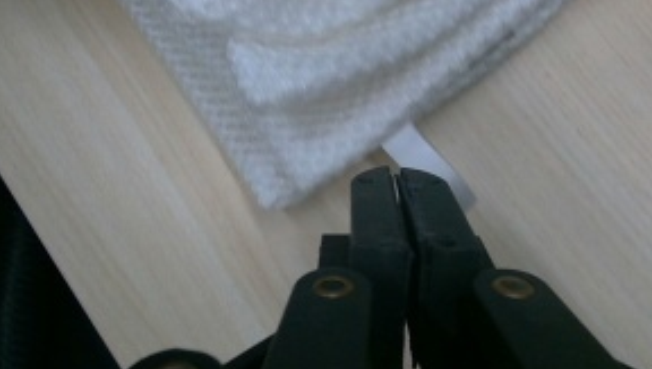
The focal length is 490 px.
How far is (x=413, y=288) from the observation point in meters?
0.07

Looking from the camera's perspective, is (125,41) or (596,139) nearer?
(596,139)

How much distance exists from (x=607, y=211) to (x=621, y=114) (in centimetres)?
2.7

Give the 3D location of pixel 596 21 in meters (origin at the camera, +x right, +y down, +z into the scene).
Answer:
(0.077, -0.046, 0.135)

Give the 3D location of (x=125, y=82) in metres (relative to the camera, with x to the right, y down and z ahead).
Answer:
(-0.062, -0.031, 0.154)

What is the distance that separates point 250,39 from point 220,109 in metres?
0.03

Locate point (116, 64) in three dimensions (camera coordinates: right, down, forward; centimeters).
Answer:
(-6.5, -3.7, 15.6)

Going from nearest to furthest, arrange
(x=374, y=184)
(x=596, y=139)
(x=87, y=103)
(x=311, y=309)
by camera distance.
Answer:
(x=311, y=309)
(x=374, y=184)
(x=596, y=139)
(x=87, y=103)

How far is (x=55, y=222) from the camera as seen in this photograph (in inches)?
5.97

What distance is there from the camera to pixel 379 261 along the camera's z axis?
0.232 feet

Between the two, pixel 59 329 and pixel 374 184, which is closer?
pixel 374 184

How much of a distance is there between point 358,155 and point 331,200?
0.01 meters

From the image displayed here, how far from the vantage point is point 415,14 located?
133 mm

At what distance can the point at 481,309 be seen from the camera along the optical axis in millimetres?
61

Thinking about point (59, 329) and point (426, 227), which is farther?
point (59, 329)

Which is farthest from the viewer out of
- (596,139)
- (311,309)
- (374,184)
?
(596,139)

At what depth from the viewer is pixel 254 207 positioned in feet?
0.47

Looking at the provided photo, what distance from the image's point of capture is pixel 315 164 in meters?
0.14

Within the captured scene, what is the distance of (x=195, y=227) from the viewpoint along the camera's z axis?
0.478 feet

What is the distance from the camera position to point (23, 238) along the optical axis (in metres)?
0.18

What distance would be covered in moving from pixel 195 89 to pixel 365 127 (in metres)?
0.05

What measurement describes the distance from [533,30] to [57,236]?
152 millimetres

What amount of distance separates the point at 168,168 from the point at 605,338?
0.13 metres
